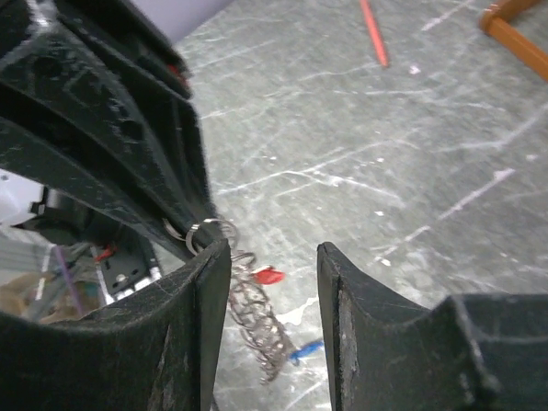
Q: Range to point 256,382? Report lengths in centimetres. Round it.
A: 42
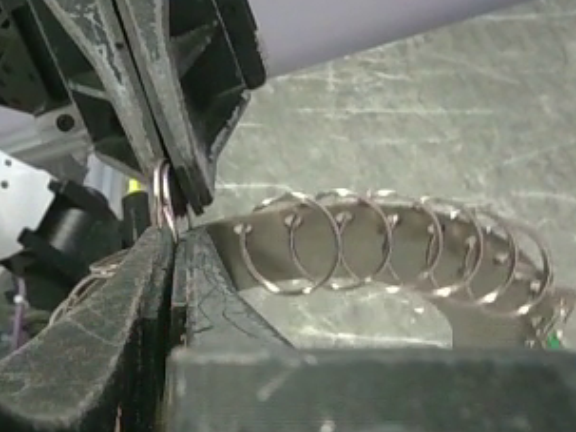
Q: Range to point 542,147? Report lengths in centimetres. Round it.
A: 64
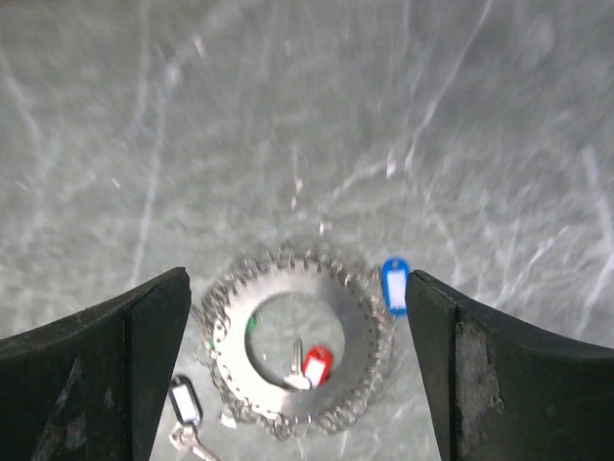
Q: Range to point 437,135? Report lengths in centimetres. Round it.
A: 31
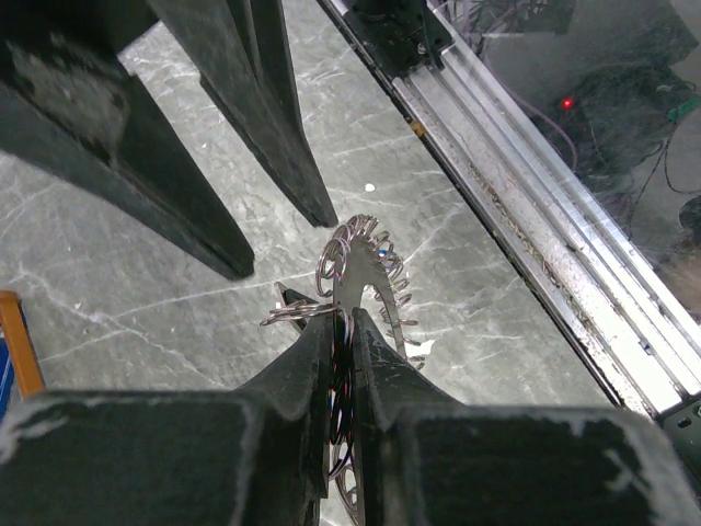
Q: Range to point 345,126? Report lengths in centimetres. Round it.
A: 48
